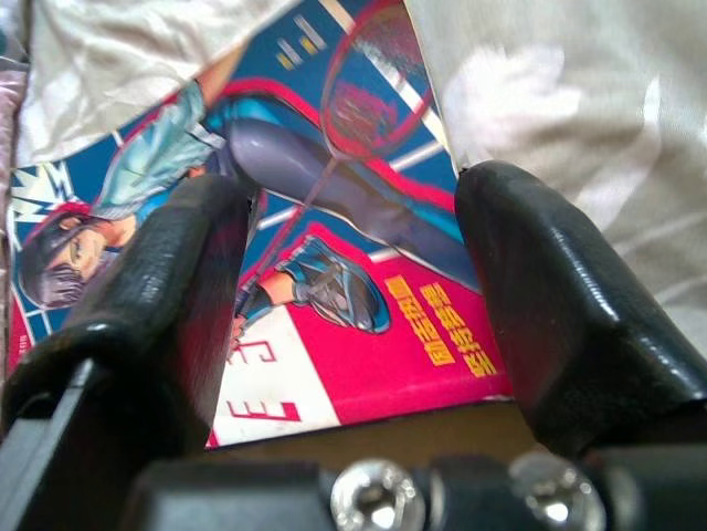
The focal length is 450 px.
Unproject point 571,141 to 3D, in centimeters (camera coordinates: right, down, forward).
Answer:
(6.3, -3.4, 12.2)

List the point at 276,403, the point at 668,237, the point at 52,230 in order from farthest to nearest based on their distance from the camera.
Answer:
the point at 52,230 > the point at 276,403 > the point at 668,237

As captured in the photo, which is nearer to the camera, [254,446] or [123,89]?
[254,446]

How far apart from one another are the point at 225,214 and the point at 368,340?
0.209ft

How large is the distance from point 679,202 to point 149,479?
0.418 ft

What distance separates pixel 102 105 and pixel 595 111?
9.22 inches

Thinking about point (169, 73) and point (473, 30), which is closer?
point (473, 30)

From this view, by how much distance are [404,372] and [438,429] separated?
0.02 metres

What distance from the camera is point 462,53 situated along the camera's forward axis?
0.14 m

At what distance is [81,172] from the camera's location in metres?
0.21

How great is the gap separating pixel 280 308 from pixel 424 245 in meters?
0.05

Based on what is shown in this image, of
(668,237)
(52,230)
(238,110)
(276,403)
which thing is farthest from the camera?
(52,230)

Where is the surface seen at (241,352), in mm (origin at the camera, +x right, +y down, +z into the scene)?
(-35, 30, 146)

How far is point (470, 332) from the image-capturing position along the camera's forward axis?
0.11 metres

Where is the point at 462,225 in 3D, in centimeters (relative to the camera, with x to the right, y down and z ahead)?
(2.8, -0.9, 10.7)

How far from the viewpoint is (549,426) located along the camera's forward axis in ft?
0.22

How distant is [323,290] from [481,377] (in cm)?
5.3

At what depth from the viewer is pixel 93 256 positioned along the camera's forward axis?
193mm

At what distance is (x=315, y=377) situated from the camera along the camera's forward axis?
0.13 metres

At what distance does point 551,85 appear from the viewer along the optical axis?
0.13m

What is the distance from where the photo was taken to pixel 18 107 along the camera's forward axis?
274mm

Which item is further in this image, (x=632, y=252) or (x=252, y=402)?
(x=252, y=402)

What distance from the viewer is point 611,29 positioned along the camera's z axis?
0.410ft
